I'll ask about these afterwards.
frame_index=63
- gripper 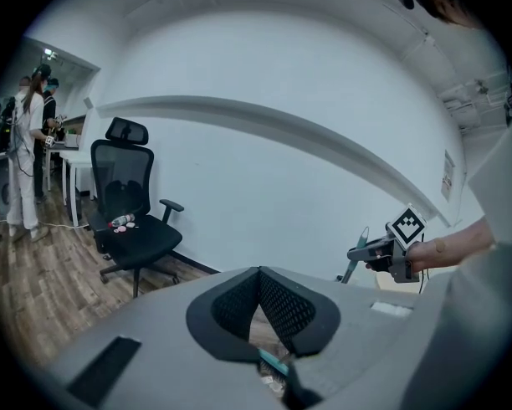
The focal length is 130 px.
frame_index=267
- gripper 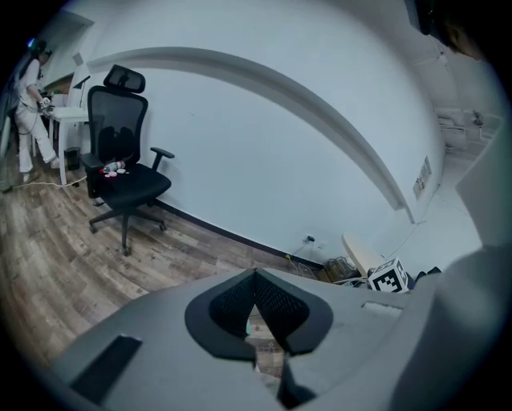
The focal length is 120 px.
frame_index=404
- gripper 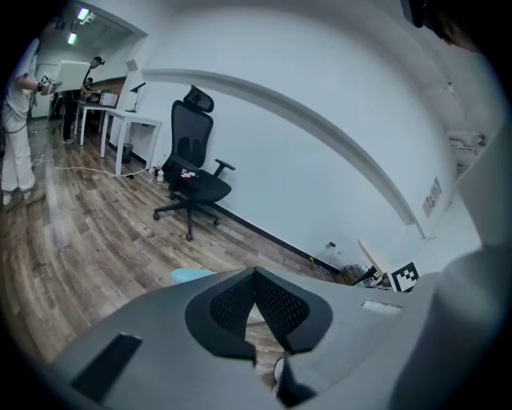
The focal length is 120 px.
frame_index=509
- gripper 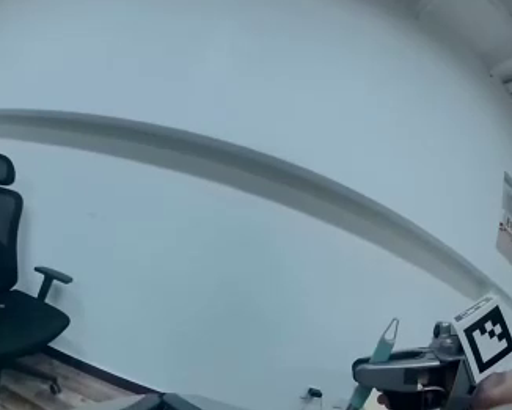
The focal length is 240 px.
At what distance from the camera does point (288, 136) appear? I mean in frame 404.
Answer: 44.1in.
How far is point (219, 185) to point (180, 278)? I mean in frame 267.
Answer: 31.7in.
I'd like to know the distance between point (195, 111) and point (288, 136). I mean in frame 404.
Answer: 37.1in.
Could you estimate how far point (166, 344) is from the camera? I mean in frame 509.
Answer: 42.6in.
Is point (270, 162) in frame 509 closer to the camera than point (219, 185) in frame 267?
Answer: No.
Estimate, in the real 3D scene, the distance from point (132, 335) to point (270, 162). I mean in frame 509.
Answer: 46.3in.
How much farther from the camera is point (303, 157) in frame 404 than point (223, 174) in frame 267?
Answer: 6.3in.
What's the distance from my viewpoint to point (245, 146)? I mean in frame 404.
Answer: 48.5in.
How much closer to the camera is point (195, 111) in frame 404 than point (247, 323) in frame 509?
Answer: 13.1in.
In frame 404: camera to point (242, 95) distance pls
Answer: 40.4in.
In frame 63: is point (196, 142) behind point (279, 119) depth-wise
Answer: Yes.
